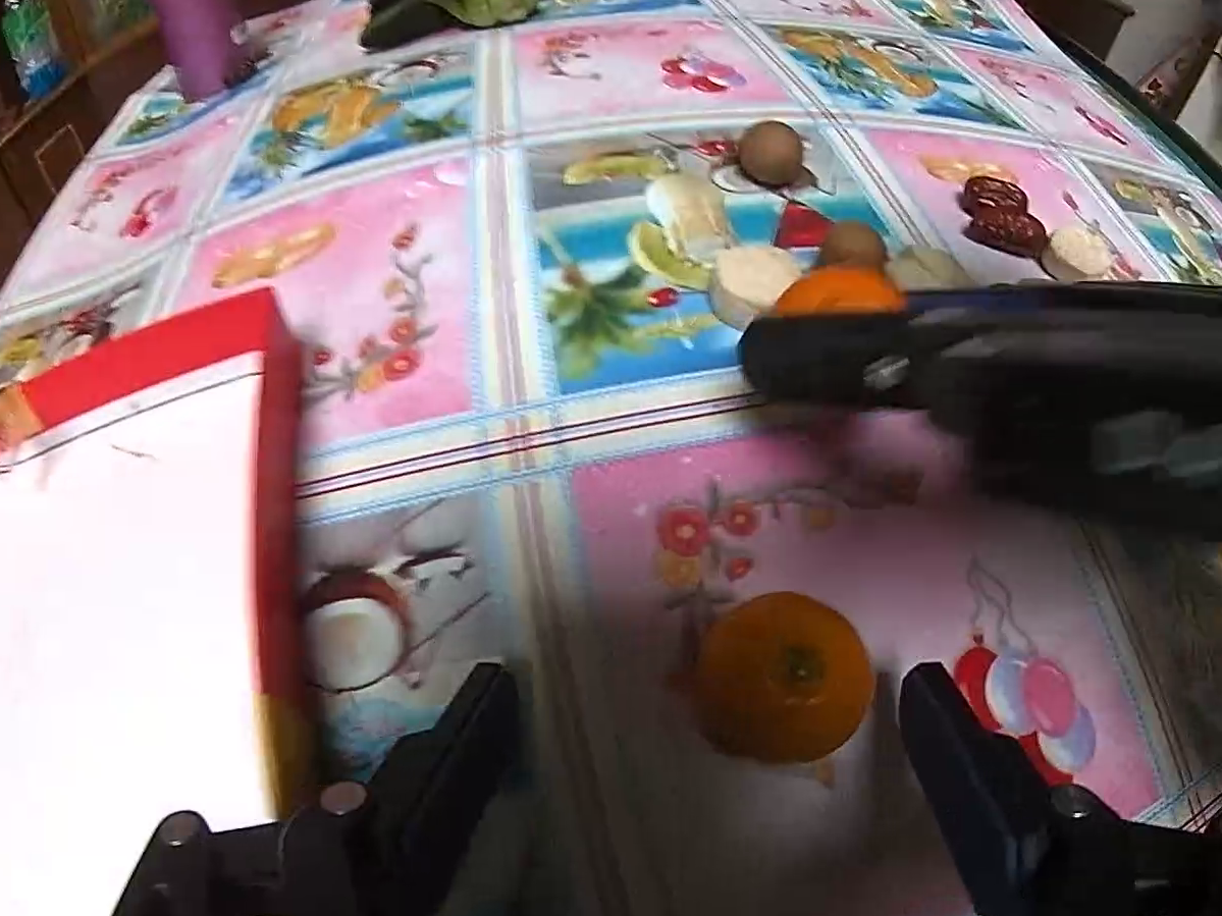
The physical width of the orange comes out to 3 centimetres.
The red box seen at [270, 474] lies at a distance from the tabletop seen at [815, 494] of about 13 centimetres.
